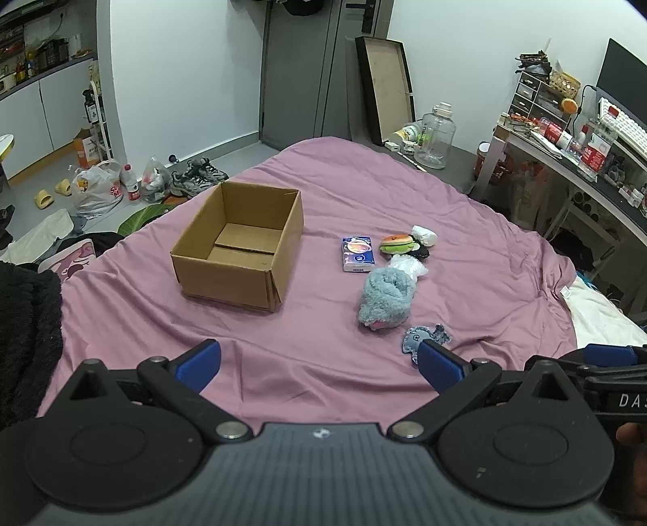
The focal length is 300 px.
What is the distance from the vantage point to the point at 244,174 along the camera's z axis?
718 millimetres

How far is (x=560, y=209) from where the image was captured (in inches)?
33.57

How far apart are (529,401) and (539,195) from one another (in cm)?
113.3

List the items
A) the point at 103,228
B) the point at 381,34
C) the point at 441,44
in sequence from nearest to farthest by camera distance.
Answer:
the point at 441,44 → the point at 381,34 → the point at 103,228

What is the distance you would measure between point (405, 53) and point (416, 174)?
2.392 feet

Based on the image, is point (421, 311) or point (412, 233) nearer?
point (421, 311)

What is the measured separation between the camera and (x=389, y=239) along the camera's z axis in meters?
0.532

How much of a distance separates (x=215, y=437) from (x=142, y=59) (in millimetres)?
1560

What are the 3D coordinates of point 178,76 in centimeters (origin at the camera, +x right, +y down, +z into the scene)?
(-71.1, -97.2, 115.8)

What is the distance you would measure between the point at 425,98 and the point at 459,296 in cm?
103.5

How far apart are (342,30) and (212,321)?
1.449m

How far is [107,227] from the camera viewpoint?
116.8cm

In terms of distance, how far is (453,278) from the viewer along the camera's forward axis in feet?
1.733

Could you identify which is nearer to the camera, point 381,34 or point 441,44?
point 441,44

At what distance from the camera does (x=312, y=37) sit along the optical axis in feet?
4.028

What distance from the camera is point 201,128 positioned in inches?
58.19

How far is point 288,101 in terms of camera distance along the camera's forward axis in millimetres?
1587

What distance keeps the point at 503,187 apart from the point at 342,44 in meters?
1.010

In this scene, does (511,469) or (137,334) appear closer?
(511,469)

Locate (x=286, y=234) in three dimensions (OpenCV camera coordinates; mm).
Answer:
(-50, -53, 445)

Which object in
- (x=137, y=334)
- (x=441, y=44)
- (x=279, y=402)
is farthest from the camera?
(x=441, y=44)

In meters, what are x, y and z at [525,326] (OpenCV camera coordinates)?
(0.386, 0.106, 0.463)

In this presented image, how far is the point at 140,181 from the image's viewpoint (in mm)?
1291
